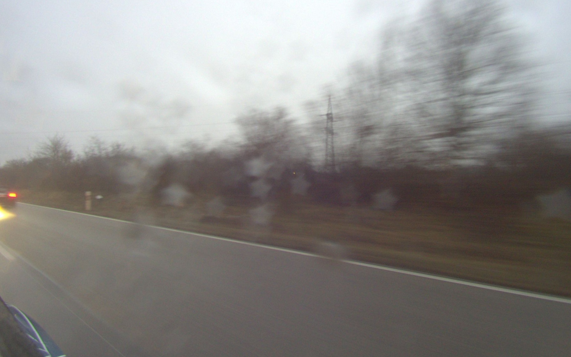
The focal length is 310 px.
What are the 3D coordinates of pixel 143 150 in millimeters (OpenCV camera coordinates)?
(-12783, -2413, 27488)

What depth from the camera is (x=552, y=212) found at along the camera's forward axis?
713 cm

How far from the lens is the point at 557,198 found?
292 inches

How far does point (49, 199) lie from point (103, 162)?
1003cm

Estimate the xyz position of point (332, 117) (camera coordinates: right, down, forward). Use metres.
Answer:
(1.95, -2.48, 12.86)

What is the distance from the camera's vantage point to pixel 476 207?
318 inches

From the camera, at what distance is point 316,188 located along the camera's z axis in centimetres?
1198

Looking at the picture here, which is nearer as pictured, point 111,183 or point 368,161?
point 368,161

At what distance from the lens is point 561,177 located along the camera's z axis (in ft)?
25.2

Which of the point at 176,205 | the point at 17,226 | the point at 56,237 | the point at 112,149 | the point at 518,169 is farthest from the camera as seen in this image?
the point at 112,149

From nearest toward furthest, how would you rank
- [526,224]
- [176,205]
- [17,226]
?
[526,224] → [17,226] → [176,205]

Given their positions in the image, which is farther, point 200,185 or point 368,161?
point 200,185

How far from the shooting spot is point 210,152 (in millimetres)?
17939

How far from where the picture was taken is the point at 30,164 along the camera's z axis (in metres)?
48.1

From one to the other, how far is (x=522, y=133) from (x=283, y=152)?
7.67 meters

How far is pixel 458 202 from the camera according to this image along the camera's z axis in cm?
840

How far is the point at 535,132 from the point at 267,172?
9020 millimetres

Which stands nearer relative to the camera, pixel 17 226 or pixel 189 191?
pixel 17 226

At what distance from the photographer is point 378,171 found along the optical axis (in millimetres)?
10044

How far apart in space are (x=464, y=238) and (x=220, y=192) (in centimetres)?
1066

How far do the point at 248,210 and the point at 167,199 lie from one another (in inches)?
284

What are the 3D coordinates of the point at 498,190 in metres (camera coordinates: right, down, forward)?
(5.42, 0.28, 7.97)

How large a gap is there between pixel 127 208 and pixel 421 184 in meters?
16.8
